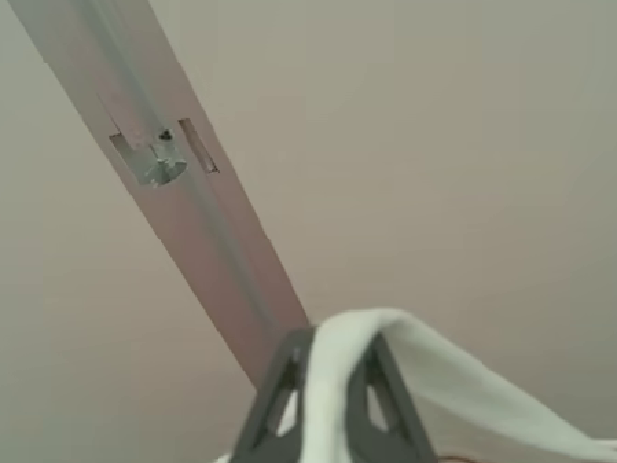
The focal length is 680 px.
Is a rail visible? Answer yes or no. -> Yes
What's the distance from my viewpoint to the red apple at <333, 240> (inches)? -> I can't answer that: there isn't a red apple in the photo.
